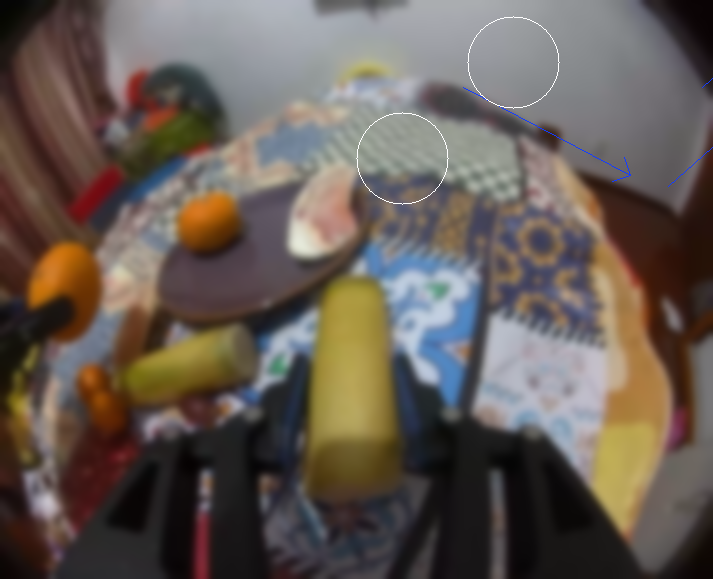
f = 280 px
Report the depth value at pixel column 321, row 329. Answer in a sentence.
In this image, the depth of pixel column 321, row 329 is roughly 12.9 cm.
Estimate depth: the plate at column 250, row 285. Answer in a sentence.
Along the camera's viewing axis, the plate at column 250, row 285 is 19.8 cm out.
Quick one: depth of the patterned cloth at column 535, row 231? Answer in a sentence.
The patterned cloth at column 535, row 231 has a depth from the camera of 18.4 cm.
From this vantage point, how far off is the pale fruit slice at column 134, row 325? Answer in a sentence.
Measured from the camera, the pale fruit slice at column 134, row 325 is 17.6 cm away.
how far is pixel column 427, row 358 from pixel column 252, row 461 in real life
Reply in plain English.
Straight-line distance, pixel column 252, row 461 to pixel column 427, row 358: 10.4 cm.
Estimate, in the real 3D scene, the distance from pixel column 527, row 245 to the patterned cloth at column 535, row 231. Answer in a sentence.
The direct distance between pixel column 527, row 245 and the patterned cloth at column 535, row 231 works out to 1.4 cm.
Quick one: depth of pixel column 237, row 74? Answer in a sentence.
The camera's distance to pixel column 237, row 74 comes out to 106.1 cm.
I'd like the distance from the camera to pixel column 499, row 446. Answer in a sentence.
The scene depth at pixel column 499, row 446 is 6.3 cm.
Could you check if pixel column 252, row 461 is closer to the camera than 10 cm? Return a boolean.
true
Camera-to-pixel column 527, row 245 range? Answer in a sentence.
The camera sees pixel column 527, row 245 at a depth of 18.7 cm.
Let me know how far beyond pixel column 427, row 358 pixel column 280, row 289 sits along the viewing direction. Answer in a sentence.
Depth-wise, pixel column 280, row 289 exceeds pixel column 427, row 358 by 3.5 cm.
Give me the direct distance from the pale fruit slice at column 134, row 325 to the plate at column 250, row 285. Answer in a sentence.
The vector from the pale fruit slice at column 134, row 325 to the plate at column 250, row 285 has a length of 11.0 cm.
